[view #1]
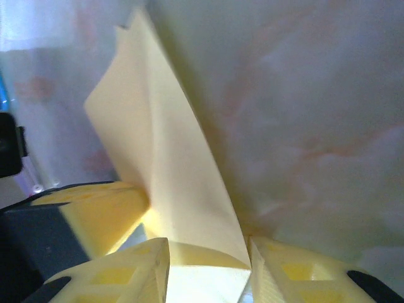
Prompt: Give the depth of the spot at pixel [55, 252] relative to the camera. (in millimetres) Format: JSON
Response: {"value_mm": 124}

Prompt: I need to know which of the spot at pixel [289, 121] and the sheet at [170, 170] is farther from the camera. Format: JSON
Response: {"value": "sheet at [170, 170]"}

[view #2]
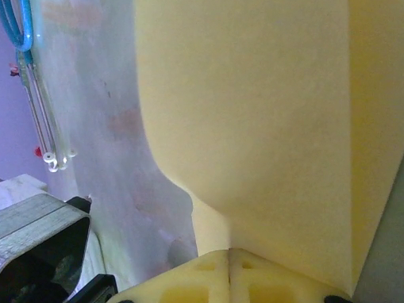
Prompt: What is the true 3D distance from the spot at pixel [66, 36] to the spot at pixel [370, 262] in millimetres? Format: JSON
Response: {"value_mm": 232}

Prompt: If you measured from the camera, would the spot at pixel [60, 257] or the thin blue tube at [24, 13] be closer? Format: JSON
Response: {"value": "spot at pixel [60, 257]"}

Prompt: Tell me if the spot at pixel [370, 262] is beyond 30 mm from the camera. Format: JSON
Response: {"value": true}

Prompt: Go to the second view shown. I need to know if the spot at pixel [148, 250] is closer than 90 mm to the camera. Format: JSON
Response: {"value": false}

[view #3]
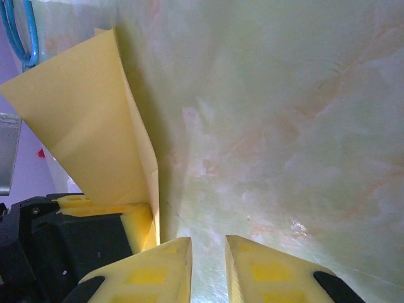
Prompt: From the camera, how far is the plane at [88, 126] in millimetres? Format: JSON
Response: {"value_mm": 156}

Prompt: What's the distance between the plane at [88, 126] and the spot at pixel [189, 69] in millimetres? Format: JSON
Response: {"value_mm": 80}

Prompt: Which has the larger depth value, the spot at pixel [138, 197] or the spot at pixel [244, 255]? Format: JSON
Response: {"value": "spot at pixel [138, 197]"}

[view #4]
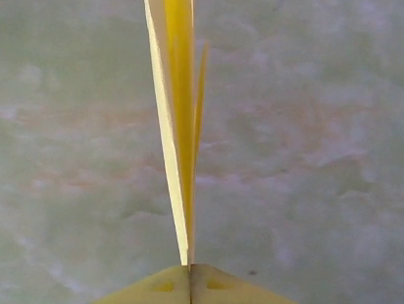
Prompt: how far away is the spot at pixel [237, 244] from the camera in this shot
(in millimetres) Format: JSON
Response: {"value_mm": 251}

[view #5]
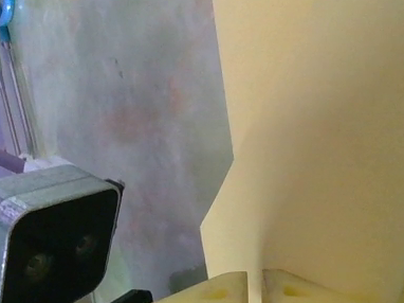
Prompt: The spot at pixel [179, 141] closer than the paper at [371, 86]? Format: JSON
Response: {"value": false}

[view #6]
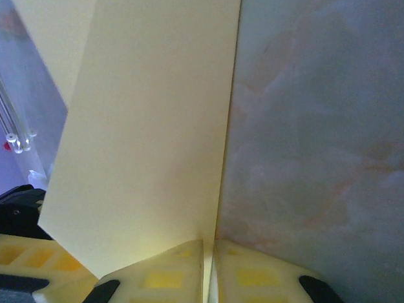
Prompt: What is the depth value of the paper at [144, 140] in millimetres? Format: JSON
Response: {"value_mm": 82}

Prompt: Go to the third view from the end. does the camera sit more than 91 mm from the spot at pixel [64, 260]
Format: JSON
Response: {"value": true}

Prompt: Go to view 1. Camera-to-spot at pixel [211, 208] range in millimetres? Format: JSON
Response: {"value_mm": 107}

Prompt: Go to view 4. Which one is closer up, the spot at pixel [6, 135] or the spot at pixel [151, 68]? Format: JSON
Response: {"value": "spot at pixel [6, 135]"}

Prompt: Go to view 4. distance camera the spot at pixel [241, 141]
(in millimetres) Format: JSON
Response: {"value_mm": 265}

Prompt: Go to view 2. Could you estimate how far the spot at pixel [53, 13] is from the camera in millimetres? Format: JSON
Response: {"value_mm": 238}

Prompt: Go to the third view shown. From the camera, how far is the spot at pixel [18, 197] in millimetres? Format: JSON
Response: {"value_mm": 604}

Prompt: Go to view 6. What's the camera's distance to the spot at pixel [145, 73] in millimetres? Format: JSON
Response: {"value_mm": 75}

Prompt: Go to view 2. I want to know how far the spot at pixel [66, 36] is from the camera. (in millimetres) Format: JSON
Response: {"value_mm": 222}

